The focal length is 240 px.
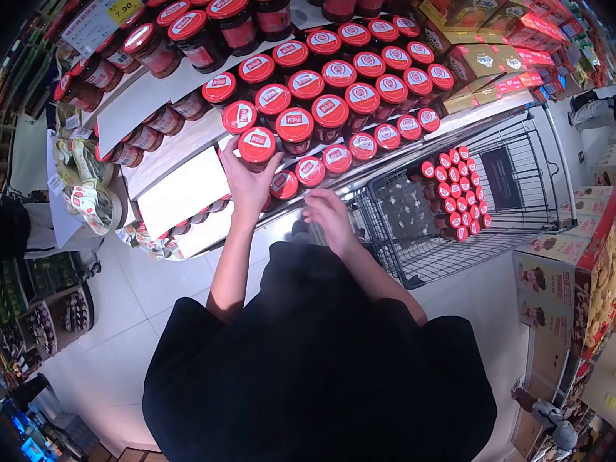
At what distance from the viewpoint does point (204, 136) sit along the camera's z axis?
47.8cm

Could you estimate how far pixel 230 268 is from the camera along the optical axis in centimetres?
41.6

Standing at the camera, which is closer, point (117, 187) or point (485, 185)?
point (117, 187)

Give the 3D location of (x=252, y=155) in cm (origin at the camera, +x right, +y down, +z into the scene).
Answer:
(-9.6, -12.9, 38.5)

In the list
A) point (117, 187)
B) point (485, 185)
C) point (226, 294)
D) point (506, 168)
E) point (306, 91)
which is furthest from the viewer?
point (485, 185)

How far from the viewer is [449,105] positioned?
454mm

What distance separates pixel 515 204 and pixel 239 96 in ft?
3.41

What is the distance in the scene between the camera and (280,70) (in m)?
0.38

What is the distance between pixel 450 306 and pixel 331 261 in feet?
5.13

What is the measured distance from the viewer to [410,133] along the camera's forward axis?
0.49 metres

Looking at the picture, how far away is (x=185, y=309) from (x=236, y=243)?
0.15 metres

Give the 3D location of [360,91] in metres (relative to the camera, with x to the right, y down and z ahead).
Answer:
(0.092, -0.252, 0.368)

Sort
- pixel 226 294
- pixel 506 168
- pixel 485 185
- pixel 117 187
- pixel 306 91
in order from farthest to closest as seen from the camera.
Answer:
pixel 485 185, pixel 506 168, pixel 117 187, pixel 226 294, pixel 306 91

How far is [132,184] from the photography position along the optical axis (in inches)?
19.12

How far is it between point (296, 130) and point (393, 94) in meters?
0.20

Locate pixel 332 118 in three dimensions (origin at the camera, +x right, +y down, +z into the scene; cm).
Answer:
(4.1, -19.5, 37.9)

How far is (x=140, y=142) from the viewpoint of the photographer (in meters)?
0.40

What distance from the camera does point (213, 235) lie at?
0.65 meters

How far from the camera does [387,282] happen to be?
409 mm

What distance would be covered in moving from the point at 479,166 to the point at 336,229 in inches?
33.51

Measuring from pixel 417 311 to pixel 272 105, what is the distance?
0.46 m

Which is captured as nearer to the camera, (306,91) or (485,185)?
(306,91)
